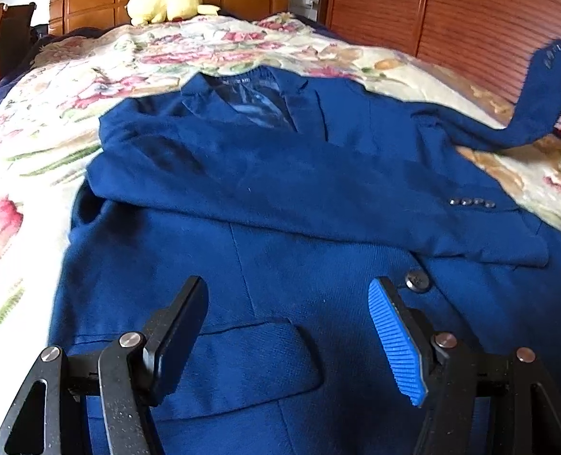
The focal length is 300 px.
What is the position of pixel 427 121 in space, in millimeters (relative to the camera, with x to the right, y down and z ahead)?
(194, -138, 338)

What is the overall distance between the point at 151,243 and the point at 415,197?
0.20 m

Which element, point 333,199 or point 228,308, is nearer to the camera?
point 228,308

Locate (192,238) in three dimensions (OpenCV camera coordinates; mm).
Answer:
(-57, 7, 184)

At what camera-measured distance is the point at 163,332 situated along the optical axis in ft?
0.25

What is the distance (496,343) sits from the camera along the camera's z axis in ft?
0.42

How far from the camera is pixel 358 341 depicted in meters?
0.14

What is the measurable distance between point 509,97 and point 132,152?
0.88 m

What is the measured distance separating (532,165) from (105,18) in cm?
166.9

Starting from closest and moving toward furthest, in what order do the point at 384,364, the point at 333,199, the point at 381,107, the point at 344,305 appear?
the point at 384,364 → the point at 344,305 → the point at 333,199 → the point at 381,107

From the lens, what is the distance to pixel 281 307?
0.493 feet

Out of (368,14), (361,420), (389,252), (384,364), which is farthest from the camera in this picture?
(368,14)

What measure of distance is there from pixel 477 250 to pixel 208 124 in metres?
0.26

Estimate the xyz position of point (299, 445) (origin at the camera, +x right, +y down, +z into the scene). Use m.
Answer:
(0.007, 0.088, 0.095)

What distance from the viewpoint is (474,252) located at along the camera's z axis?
0.582 ft

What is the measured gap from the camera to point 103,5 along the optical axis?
92.4cm

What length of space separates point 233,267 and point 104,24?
1.53 metres

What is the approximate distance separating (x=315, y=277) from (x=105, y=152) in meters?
0.20

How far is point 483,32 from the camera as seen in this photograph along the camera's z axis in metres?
0.56

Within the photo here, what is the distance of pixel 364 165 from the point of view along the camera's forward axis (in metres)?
0.26

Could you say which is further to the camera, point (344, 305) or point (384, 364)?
point (344, 305)

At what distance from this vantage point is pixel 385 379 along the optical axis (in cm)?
12.1

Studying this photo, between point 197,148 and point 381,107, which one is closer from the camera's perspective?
point 197,148
